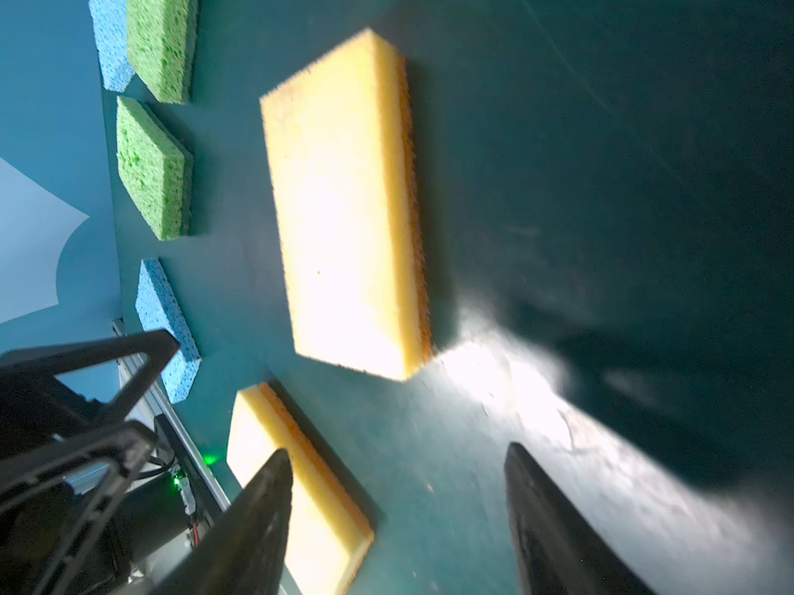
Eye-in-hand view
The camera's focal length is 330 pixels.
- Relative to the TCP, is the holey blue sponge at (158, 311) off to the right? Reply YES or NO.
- NO.
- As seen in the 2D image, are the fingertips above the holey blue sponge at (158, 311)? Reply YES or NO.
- NO.
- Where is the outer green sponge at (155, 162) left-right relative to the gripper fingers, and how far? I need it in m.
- Left 0.18m.
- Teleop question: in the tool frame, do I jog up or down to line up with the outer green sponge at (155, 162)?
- Up.
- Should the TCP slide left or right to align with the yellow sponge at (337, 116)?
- Left.
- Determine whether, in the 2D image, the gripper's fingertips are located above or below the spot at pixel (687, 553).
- Above.
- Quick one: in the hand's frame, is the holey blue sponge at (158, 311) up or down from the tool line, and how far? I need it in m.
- Down 0.09m.
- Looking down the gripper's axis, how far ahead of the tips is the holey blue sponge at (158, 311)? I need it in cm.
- 22cm.
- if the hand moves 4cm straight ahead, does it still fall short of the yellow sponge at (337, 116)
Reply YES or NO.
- YES.
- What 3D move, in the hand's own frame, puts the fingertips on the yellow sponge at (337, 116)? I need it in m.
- Left 0.02m, up 0.08m, forward 0.07m.
